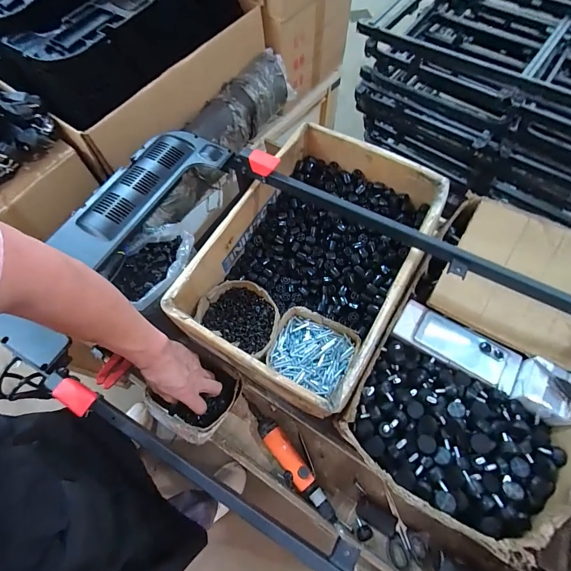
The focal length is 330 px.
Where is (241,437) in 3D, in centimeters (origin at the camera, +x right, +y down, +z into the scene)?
(-9.2, 31.2, 67.6)

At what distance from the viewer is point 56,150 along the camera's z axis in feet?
2.031

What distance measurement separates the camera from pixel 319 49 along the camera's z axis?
95.4 cm

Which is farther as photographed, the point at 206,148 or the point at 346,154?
the point at 346,154

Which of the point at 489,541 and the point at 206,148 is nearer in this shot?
the point at 489,541

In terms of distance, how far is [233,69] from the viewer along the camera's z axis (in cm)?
78.1

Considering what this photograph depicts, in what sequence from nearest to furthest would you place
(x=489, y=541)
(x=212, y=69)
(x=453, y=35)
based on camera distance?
1. (x=489, y=541)
2. (x=212, y=69)
3. (x=453, y=35)

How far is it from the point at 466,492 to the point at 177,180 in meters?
0.713

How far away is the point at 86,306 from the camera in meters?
0.379

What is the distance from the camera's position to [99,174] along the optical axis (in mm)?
667

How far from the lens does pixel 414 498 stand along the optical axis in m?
0.471

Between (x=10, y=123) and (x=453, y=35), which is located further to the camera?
(x=453, y=35)

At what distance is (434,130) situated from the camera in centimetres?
115.8

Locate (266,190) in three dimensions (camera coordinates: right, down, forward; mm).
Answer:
(-43, -207, 717)

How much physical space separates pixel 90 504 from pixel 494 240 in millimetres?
822

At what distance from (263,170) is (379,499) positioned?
654mm

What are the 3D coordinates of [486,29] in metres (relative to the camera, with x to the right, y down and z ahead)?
(0.842, -1.072, 1.381)

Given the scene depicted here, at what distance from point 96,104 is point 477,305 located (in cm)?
83.6

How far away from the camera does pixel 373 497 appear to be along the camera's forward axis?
0.623 metres

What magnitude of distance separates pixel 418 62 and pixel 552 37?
1.330 ft

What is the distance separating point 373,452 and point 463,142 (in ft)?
3.510

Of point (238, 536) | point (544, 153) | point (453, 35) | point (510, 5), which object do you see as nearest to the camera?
point (544, 153)

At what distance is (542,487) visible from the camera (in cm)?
49.9
